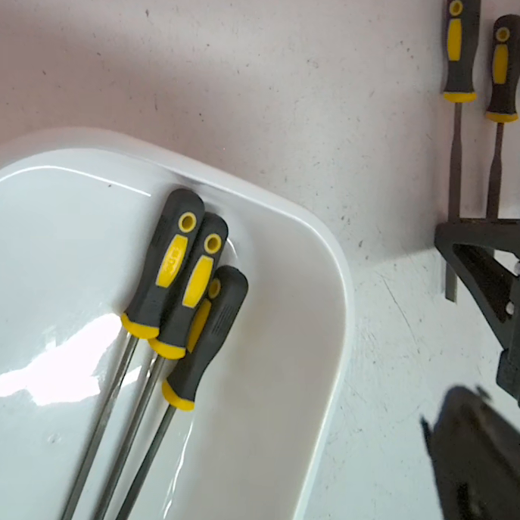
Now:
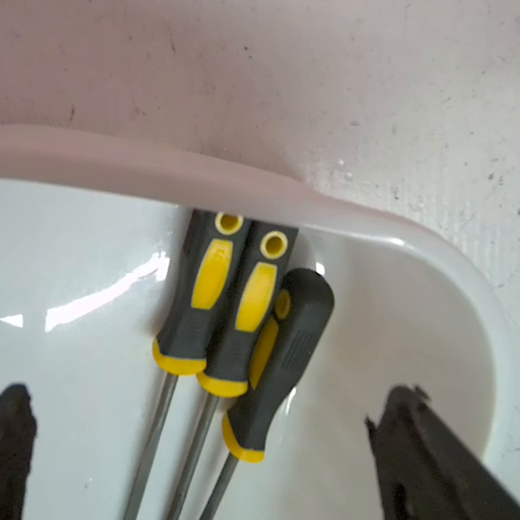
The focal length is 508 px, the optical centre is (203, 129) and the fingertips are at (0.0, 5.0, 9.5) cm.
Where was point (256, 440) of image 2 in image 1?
[189, 393]
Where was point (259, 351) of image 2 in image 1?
[195, 323]
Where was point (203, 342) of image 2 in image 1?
[159, 313]
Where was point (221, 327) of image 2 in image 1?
[172, 302]
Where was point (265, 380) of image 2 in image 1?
[198, 345]
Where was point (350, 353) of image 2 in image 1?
[254, 333]
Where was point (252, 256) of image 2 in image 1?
[198, 250]
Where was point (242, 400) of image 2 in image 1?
[181, 362]
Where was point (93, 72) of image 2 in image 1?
[104, 116]
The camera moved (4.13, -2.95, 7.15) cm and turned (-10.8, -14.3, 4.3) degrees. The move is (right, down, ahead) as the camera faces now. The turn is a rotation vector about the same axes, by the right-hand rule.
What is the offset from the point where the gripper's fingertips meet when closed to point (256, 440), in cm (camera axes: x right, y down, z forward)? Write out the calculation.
In image 1: (189, 393)
Lens distortion: small
Corrected for the turn = (189, 393) rotated by (10.8, 14.3, -4.3) degrees = (330, 282)
Parallax in y = 282 - 440 = -158 px
Pixels from centre = 282 - 129 = 153 px
Depth = (focal length × move down - pixels from centre × move ahead) / parallax = (508 × (-2.95) - 153 × 7.15) / (-158) = (-1498.6 - 1093.95) / (-158) = -2592.55 / (-158) = 16.4 cm
Right of the camera ≈ 1.7 cm
Down from the camera ≈ 9.4 cm
From the fingertips = (right, down, depth) - fingertips = (1.7, 9.4, 16.4) - (0.0, 5.0, 9.5) = (1.7, 4.4, 6.9) cm
Between the fingers? no
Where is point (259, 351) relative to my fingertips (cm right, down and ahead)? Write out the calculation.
In image 1: (195, 323)
Lens distortion: small
Corrected for the turn = (195, 323) rotated by (10.8, 14.3, -4.3) degrees = (332, 219)
Parallax in y = 219 - 351 = -132 px
Pixels from centre = 219 - 129 = 90 px
Depth = (focal length × move down - pixels from centre × move ahead) / parallax = (508 × (-2.95) - 90 × 7.15) / (-132) = (-1498.6 - 643.5) / (-132) = -2142.1 / (-132) = 16.2 cm
Right of the camera ≈ 1.8 cm
Down from the camera ≈ 6.7 cm
From the fingertips = (right, down, depth) - fingertips = (1.8, 6.7, 16.2) - (0.0, 5.0, 9.5) = (1.8, 1.7, 6.7) cm
Between the fingers? no
